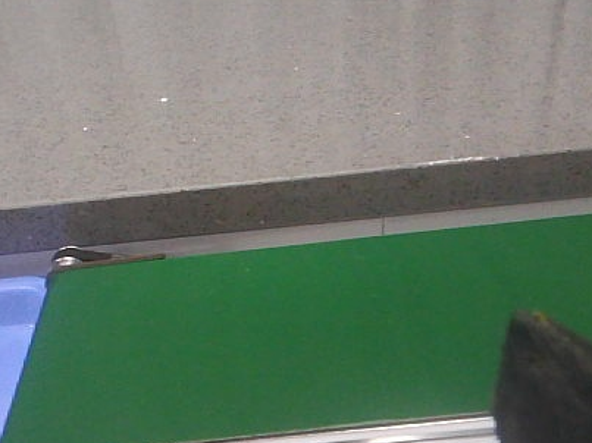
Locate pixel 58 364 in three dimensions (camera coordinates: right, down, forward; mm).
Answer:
(-135, 81, 406)

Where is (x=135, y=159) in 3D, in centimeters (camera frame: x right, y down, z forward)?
(-12.2, -4.8, 54.2)

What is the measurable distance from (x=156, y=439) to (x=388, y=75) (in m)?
0.390

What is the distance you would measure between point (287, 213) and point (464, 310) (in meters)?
0.153

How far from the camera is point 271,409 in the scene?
1.209 feet

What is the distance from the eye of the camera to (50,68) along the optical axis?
2.336 ft

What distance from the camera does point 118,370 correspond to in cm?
39.8

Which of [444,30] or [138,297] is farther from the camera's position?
[444,30]

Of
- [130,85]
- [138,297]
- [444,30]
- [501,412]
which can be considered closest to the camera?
[501,412]

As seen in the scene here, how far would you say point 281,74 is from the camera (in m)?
0.654

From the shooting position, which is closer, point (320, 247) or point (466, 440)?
point (466, 440)

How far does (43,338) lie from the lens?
0.424 metres

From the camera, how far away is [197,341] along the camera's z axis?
41.3 centimetres

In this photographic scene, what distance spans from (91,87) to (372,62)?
26.2 cm

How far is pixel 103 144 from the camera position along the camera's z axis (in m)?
0.566

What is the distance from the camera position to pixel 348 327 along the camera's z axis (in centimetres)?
41.3

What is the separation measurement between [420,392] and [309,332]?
0.236ft

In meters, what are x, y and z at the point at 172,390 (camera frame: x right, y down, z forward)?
(-0.066, 0.090, 0.384)

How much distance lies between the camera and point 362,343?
40.2 centimetres

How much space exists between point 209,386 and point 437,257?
0.165 meters

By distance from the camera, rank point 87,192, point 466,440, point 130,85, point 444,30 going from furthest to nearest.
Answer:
point 444,30 → point 130,85 → point 87,192 → point 466,440

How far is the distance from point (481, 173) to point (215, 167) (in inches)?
7.40
